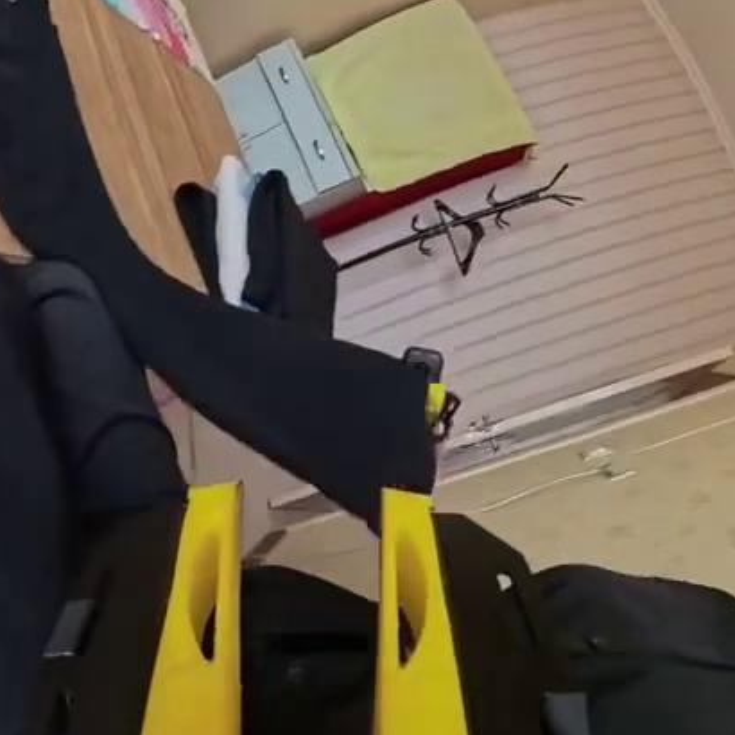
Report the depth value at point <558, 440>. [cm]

Approximately 199.4 centimeters.

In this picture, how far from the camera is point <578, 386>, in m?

Approximately 2.757 meters.

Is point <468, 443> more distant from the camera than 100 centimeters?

Yes.

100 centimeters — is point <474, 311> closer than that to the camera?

No.

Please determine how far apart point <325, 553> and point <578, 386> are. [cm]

Approximately 181.1 centimeters.

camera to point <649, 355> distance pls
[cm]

Approximately 271.7 centimeters.

